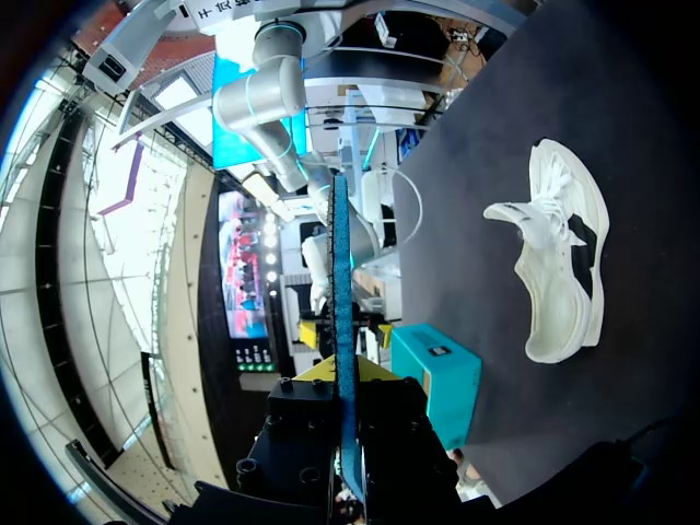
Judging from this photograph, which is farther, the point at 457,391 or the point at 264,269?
the point at 264,269

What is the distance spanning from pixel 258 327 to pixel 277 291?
3.937ft

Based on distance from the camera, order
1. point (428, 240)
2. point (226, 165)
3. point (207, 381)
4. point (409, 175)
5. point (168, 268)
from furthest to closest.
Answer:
point (207, 381) → point (168, 268) → point (226, 165) → point (409, 175) → point (428, 240)

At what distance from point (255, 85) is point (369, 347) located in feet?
8.41

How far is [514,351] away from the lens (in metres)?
0.34

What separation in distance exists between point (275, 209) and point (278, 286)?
2166 millimetres

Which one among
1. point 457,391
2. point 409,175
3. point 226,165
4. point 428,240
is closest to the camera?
point 457,391

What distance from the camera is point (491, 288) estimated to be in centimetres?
42.7

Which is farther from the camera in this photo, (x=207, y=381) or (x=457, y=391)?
(x=207, y=381)

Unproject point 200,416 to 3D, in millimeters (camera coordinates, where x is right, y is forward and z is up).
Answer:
(-3776, 4130, -3803)

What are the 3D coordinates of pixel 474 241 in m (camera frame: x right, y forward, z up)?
(0.295, 0.483, 0.063)

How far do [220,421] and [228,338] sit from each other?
2.55m

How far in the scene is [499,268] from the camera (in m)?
0.40

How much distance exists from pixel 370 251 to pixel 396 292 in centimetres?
218.5

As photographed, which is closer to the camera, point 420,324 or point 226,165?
point 420,324

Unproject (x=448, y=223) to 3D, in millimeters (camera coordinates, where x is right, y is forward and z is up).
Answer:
(281, 592, 123)

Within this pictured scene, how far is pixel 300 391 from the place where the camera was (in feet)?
0.24

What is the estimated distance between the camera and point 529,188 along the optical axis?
0.925ft

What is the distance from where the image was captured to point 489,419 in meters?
0.38

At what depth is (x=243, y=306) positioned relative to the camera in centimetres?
609.0

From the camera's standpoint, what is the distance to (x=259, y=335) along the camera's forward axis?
613.4 centimetres

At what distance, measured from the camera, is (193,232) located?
16.127ft

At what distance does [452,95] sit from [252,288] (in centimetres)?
629.7
